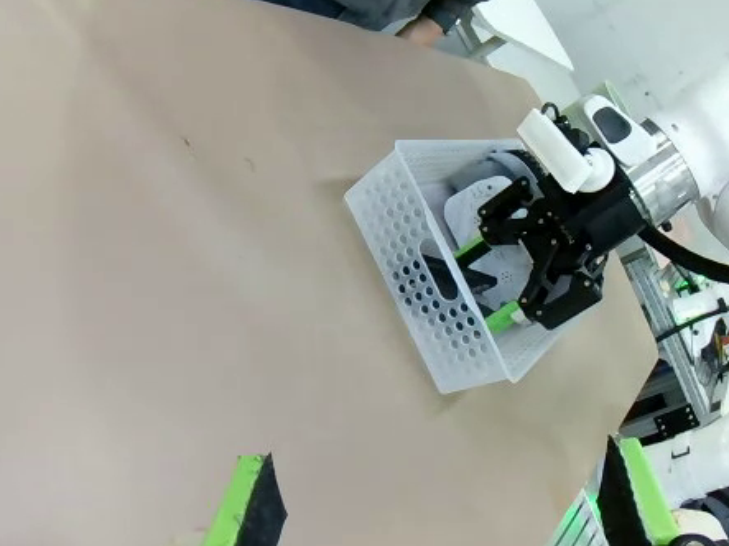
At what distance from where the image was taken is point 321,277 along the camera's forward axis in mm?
454

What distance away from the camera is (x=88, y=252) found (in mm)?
319

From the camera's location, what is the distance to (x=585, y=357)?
0.75 metres

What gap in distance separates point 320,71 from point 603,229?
31.1 centimetres

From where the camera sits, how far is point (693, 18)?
232.1cm

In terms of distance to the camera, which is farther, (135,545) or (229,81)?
(229,81)

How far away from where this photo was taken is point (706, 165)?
1.428 feet

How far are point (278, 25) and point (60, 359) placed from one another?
15.85 inches

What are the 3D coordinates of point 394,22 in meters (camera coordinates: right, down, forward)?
(0.037, -0.339, 0.759)

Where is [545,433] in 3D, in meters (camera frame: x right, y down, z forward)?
(0.191, 0.171, 0.599)

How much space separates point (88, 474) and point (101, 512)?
20 mm

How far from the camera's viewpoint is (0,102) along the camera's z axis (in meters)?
0.31

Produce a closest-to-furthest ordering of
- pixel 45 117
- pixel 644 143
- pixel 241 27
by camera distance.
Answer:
pixel 45 117 → pixel 644 143 → pixel 241 27

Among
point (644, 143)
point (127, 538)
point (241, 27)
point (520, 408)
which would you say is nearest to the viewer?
point (127, 538)

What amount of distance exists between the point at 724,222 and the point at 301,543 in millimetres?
421

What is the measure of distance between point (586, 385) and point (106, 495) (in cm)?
61.4

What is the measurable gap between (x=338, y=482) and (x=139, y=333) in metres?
0.16

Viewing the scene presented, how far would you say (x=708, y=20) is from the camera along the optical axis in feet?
7.48

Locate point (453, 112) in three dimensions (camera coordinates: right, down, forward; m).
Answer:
(0.115, -0.210, 0.756)

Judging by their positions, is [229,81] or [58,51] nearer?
[58,51]

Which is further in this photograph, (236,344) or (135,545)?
(236,344)

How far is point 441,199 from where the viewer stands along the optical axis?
0.63 meters

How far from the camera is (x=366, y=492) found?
15.49 inches
